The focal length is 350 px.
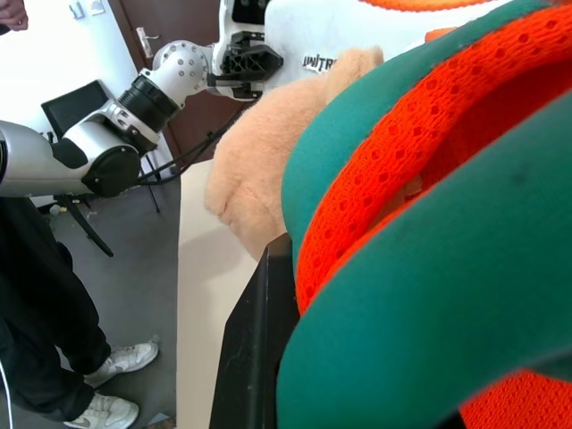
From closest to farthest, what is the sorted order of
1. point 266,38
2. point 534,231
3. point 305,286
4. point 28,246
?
point 534,231 < point 305,286 < point 266,38 < point 28,246

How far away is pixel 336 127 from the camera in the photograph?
67 mm

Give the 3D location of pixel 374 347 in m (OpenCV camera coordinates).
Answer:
(0.013, 0.019, 0.050)

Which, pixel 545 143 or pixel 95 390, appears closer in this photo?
pixel 545 143

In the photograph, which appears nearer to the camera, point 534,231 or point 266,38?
point 534,231

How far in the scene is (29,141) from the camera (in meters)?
0.315

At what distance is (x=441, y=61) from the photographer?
0.197 ft

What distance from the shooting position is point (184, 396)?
314 millimetres

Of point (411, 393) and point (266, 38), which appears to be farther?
point (266, 38)

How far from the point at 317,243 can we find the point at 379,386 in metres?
0.024

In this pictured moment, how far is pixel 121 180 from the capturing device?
1.249 ft

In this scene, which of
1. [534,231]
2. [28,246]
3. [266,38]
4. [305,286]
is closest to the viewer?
[534,231]

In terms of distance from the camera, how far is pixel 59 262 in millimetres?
872

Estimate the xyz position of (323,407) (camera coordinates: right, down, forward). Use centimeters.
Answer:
(0.6, 3.0, 5.4)

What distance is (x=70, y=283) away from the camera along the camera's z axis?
88.2 centimetres

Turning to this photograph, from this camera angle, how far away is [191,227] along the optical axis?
552 millimetres

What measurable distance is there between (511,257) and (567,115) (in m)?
0.021

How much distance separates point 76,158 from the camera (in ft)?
1.137

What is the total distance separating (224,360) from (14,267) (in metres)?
0.969

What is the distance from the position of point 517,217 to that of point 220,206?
0.087m

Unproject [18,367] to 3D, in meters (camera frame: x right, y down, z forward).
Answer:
(-0.591, 0.345, 0.782)

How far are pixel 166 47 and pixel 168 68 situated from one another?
0.87 inches
